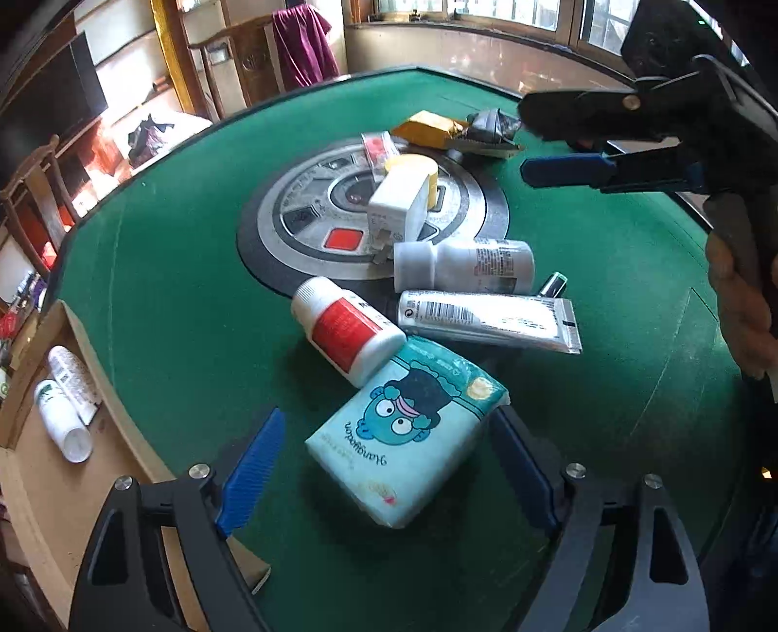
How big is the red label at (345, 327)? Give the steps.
Actual size ≈ 2.5 cm
Edge pixels: (325, 354), (359, 311)
Apparent size = sqrt((359 - 325)^2 + (354 - 311)^2) = 55 px
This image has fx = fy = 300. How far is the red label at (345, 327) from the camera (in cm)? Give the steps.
Depth = focal length * actual size / apparent size = 300 * 2.5 / 55 = 13.6 cm
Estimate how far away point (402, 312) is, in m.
0.15
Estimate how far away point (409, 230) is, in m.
0.17
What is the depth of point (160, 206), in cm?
26.5
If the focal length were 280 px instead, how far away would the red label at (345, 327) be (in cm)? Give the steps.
Depth = focal length * actual size / apparent size = 280 * 2.5 / 55 = 12.7 cm
